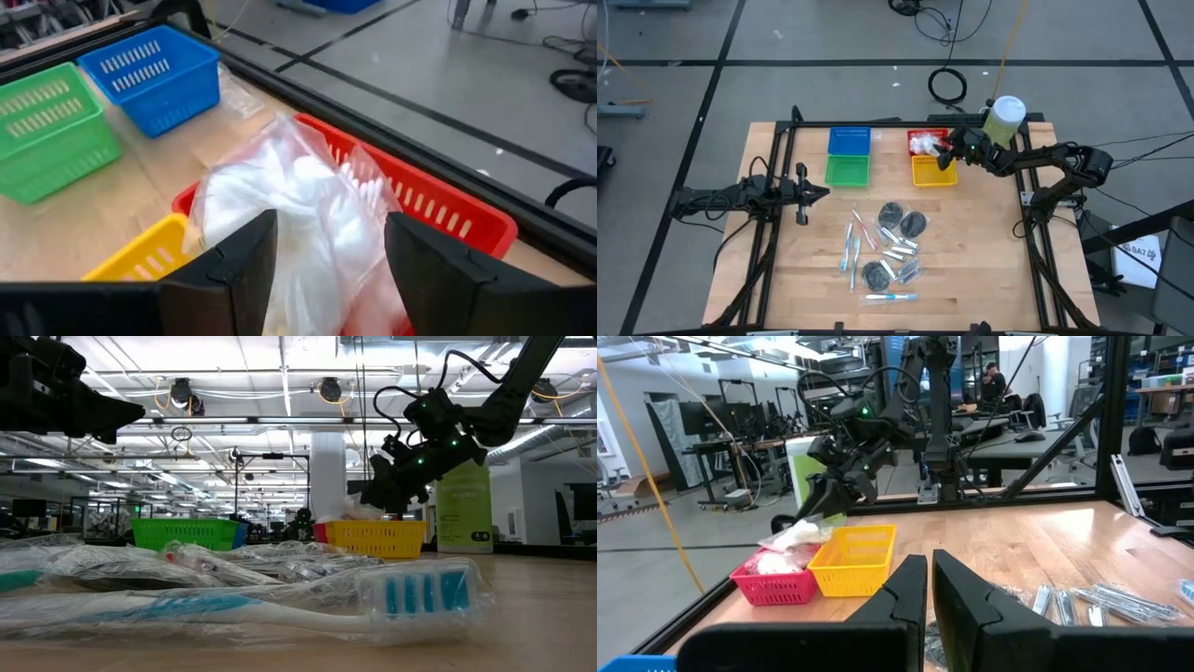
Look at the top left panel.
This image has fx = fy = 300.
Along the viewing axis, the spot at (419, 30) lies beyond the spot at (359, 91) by 0.48 metres.
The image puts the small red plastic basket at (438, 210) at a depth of 0.17 metres.
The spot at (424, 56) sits 2.03 metres from the camera.
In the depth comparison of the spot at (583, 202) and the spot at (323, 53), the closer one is the spot at (583, 202).
